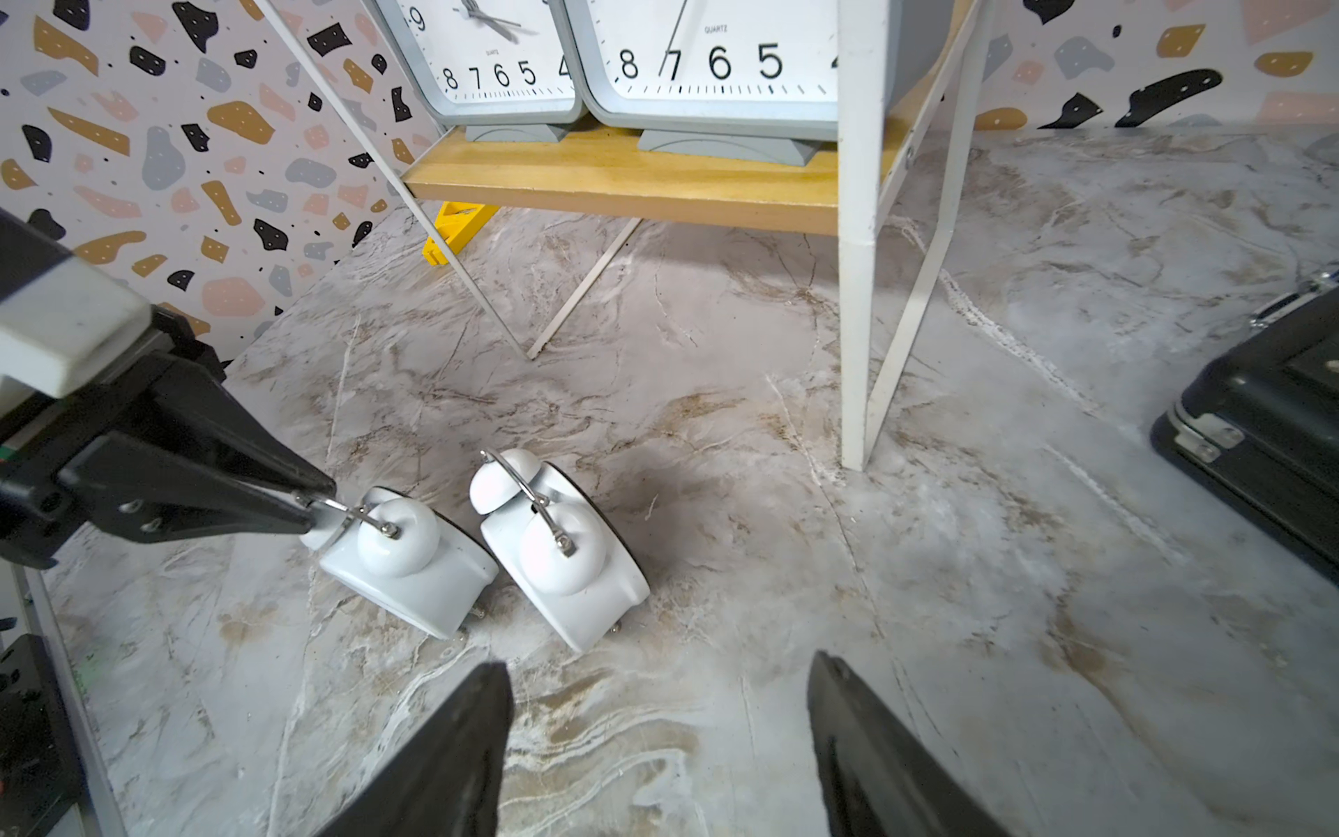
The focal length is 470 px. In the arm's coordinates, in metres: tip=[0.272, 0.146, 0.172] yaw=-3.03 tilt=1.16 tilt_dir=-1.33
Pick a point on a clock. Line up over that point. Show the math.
Clock: at (481, 50)
Going straight down, the gripper lands at: (761, 762)
Gap right in the picture ≈ -0.091 m
Gap up in the picture ≈ 0.285 m
Picture right, in the arm's axes = (cos(yaw), sin(yaw)) = (cos(-3.03), sin(-3.03)) = (-0.994, -0.111)
Picture up, in the arm's axes = (-sin(yaw), cos(yaw)) = (0.111, -0.994)
Move = gap right × picture right + gap up × picture up = -0.091 × (-0.994, -0.111) + 0.285 × (0.111, -0.994) = (0.122, -0.273) m
New position = tip + move = (0.272, 0.146) + (0.122, -0.273) = (0.394, -0.127) m
Distance to move = √(0.122² + (-0.273)²) = 0.299 m
Lined up before the move (within 0.02 m)? 0.299 ≥ 0.02, so no
